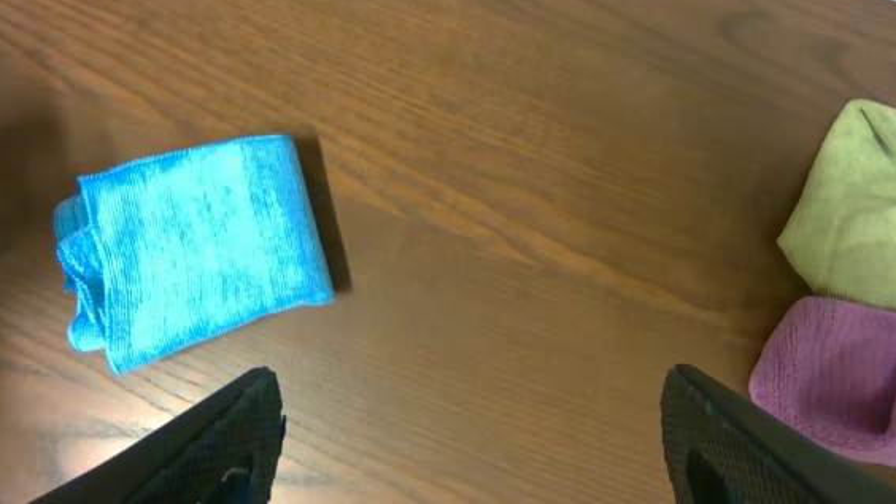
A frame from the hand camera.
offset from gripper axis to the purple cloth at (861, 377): right 0.273m, down 0.176m
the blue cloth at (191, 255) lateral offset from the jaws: left 0.171m
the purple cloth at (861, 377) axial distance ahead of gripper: 0.204m
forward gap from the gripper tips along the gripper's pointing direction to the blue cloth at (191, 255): 0.207m
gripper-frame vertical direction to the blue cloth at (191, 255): down
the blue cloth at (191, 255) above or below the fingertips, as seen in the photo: above
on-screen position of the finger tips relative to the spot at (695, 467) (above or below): above
